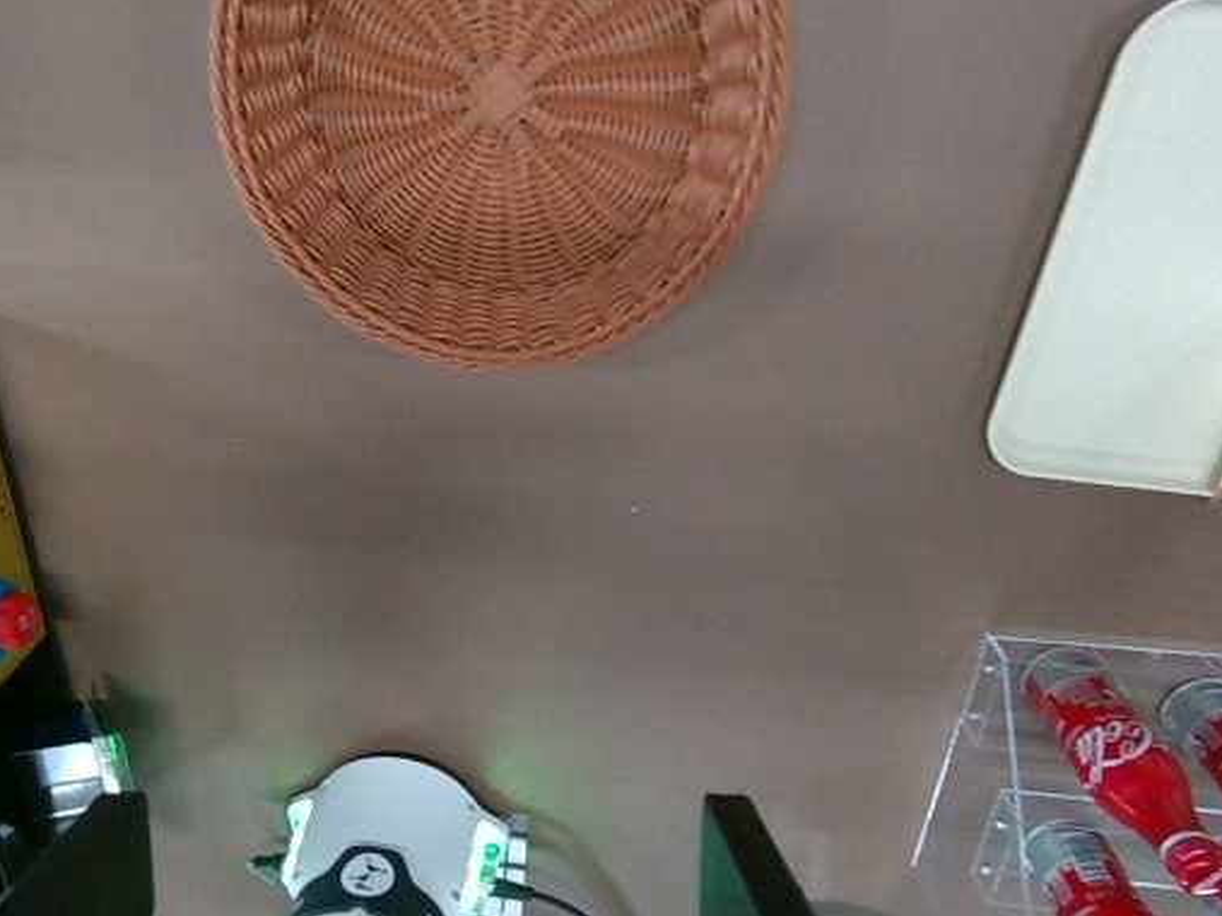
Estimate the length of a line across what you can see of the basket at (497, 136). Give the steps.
True span ≈ 29.0 cm
Opposite edges: (220, 143), (779, 143)
Span in the image = 779 − 220 = 559 px
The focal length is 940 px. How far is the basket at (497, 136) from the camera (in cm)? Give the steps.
Distance from the camera = focal length × true span / span in the image = 940 × 29.0 / 559 = 48.8 cm
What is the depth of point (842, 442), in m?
0.593
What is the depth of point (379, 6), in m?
0.497
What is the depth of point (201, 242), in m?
0.578
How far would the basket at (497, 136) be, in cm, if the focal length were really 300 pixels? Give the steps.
Distance from the camera = focal length × true span / span in the image = 300 × 29.0 / 559 = 15.6 cm
